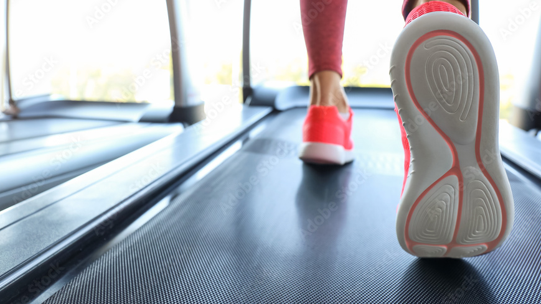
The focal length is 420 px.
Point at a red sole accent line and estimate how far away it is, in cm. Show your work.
Pixel: (453, 149)
Endpoints: (440, 30), (464, 246)
Span in pixels = √((464 − 440)² + (246 − 30)²) = 217 px
Physical span ≈ 20.9 cm
Distance = focal length × physical span ÷ span in pixels = 420 × 20.9 ÷ 217 = 40.5 cm
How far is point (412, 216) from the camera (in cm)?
41.0
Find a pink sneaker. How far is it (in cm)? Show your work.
Pixel: (449, 136)
Endpoints: (438, 2), (459, 257)
Span in pixels = √((459 − 438)² + (257 − 2)²) = 256 px
Physical span ≈ 24.5 cm
Distance = focal length × physical span ÷ span in pixels = 420 × 24.5 ÷ 256 = 40.2 cm
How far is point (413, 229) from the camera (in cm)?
41.1
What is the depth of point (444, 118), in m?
0.40
